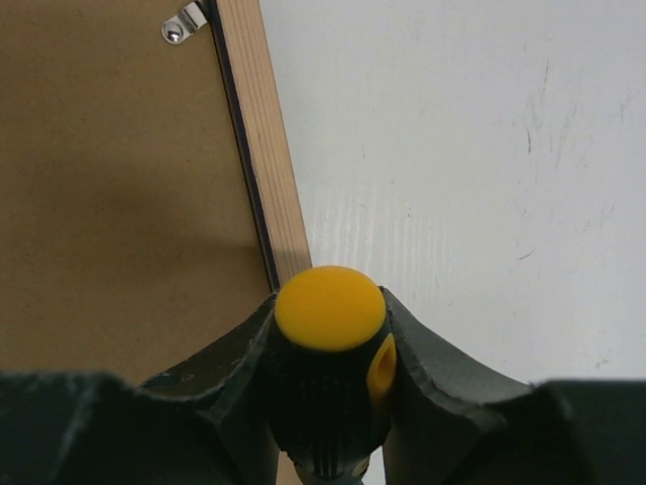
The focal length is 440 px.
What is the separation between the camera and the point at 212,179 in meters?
0.17

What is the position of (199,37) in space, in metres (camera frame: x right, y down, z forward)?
(-0.044, -0.073, 0.153)

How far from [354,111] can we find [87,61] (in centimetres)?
10.5

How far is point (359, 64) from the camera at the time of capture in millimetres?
193

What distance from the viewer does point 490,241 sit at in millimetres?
248

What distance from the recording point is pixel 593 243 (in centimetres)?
29.9

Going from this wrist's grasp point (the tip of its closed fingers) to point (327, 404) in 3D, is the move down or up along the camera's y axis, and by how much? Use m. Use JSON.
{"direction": "down", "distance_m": 0.019}

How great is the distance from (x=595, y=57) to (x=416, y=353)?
284mm

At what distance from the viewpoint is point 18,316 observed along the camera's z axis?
0.14m

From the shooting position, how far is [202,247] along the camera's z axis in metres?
0.17

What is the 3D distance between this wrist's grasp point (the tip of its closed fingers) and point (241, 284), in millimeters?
43

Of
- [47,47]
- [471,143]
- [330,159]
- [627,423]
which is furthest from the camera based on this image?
[471,143]

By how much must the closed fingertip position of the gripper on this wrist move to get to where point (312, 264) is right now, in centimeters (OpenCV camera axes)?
(-0.6, -0.7, 4.3)

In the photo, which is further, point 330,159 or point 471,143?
point 471,143

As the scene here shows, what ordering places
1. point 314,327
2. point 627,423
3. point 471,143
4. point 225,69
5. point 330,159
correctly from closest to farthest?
point 627,423, point 314,327, point 225,69, point 330,159, point 471,143

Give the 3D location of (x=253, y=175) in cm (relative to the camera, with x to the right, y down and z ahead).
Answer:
(-2.6, -2.5, 15.9)

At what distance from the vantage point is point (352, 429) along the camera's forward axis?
9.6 centimetres

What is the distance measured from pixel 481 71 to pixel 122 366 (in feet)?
0.72

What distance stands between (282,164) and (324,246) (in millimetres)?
47

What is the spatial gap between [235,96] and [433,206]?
0.12m

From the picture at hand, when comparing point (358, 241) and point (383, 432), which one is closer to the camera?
point (383, 432)

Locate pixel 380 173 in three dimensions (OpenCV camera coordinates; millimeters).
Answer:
(26, -33, 205)

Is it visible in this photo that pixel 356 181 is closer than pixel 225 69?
No

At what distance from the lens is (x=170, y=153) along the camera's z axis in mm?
156

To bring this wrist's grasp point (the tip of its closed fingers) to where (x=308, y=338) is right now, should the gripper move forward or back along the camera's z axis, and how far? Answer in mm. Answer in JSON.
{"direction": "back", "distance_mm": 56}

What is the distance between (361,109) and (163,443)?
0.17 meters

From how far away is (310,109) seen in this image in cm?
18.3
